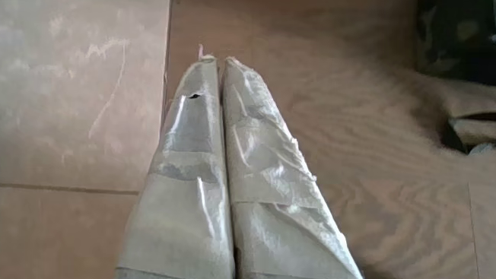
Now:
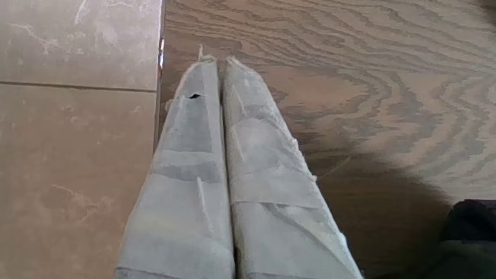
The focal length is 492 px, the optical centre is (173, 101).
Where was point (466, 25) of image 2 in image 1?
[409, 139]
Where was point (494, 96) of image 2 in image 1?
[443, 199]
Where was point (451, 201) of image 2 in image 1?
out of view
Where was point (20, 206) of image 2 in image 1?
out of view
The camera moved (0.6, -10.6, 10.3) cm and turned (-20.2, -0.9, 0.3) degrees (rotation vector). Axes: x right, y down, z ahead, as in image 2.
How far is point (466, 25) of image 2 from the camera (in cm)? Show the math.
Match in image 1: (409, 139)
Lens distortion: small
Corrected for the turn = (409, 139) rotated by (20.2, 0.9, -0.3) degrees = (427, -40)
Disparity in y = -40 - 25 = -65 px
Pixels from centre = -40 - 101 = -141 px
Depth = (focal length * move down - pixels from centre * move ahead) / disparity = (492 * (-10.6) - (-141) * 10.3) / (-65) = (-5215.2 - (-1452.3)) / (-65) = -3762.9 / (-65) = 57.9 cm
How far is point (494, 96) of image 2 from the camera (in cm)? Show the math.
Match in image 1: (443, 199)
Lens distortion: small
Corrected for the turn = (443, 199) rotated by (20.2, 0.9, -0.3) degrees = (451, 22)
Disparity in y = 22 - 96 = -74 px
Pixels from centre = 22 - 101 = -79 px
Depth = (focal length * move down - pixels from centre * move ahead) / disparity = (492 * (-10.6) - (-79) * 10.3) / (-74) = (-5215.2 - (-813.7)) / (-74) = -4401.5 / (-74) = 59.5 cm
